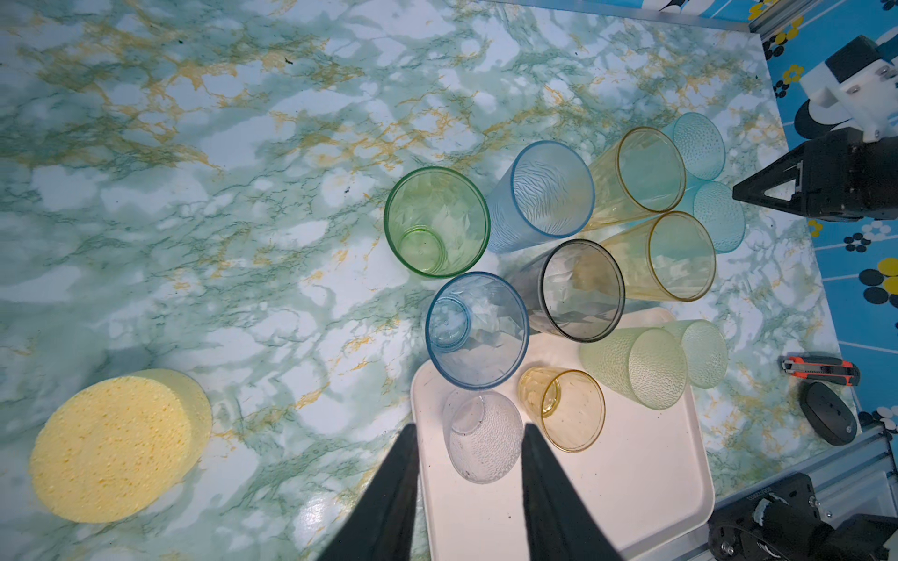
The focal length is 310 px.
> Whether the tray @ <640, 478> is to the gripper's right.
yes
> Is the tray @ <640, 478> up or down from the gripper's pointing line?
down
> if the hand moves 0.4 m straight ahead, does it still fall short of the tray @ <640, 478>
no
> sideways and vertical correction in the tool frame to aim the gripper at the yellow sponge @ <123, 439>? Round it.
left 28 cm / down 15 cm
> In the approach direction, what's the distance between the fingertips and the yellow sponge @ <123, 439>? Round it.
about 11 cm
